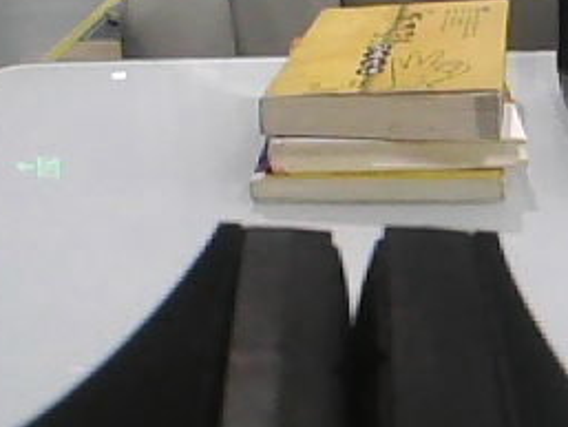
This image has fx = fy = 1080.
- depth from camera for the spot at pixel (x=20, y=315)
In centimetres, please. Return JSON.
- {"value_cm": 56.3}
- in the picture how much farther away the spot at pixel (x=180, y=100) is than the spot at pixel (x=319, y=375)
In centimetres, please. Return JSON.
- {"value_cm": 75.0}
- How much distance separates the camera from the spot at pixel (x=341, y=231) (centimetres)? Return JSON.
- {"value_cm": 62.3}
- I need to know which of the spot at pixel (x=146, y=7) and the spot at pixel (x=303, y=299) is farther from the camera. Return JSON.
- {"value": "spot at pixel (x=146, y=7)"}
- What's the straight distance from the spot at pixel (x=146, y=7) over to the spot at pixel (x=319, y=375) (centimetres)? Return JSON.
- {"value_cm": 102.2}
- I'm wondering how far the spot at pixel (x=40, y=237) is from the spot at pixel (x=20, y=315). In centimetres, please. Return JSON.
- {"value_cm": 8.8}
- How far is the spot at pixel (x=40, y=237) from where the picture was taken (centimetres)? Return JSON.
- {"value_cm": 64.3}
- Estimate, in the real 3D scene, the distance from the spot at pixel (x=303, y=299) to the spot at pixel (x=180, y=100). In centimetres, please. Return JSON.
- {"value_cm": 74.8}
